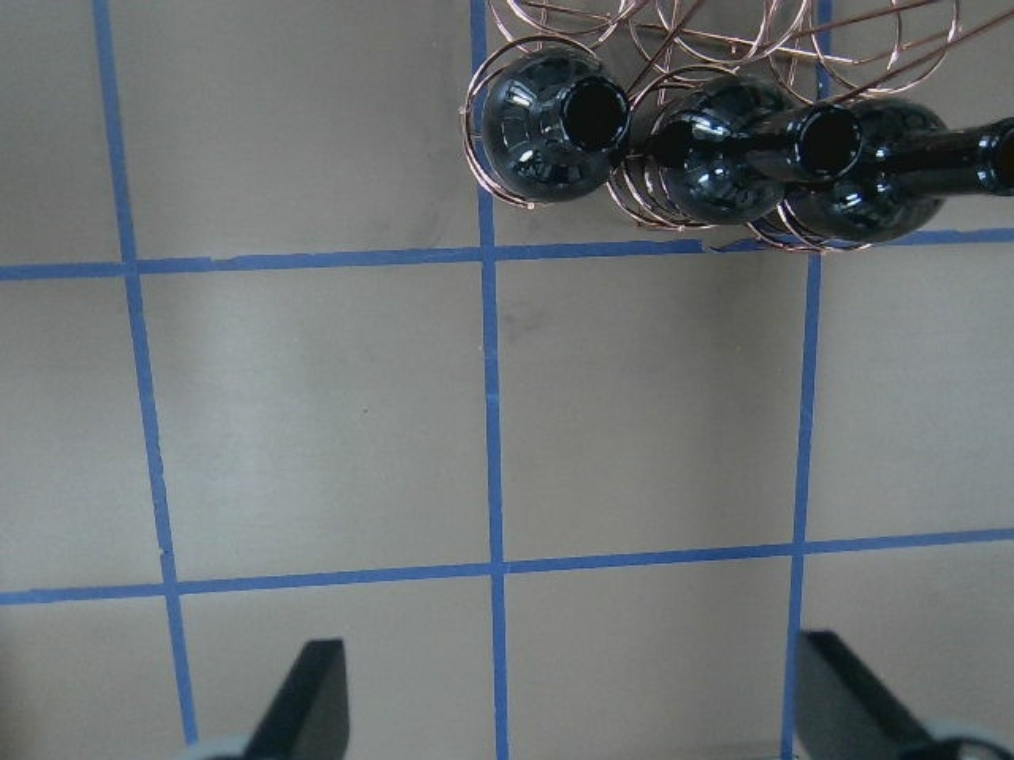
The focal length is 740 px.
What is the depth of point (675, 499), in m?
0.566
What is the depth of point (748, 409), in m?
0.555
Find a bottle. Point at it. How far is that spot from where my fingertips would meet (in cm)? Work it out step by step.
Where the fingertips would meet: pixel (564, 645), depth ≈ 16.0 cm
Bottle: pixel (555, 111), depth ≈ 27.7 cm
Ahead = object depth - fingertip depth = 27.7 - 16.0 = 11.7 cm
Right of the fingertips ≈ 0.5 cm
Down from the fingertips ≈ -15.9 cm
Straight-line distance = √(ahead² + right² + down²) = √(11.7² + 0.5² + (-15.9)²) = 19.7 cm
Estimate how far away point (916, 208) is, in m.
0.349
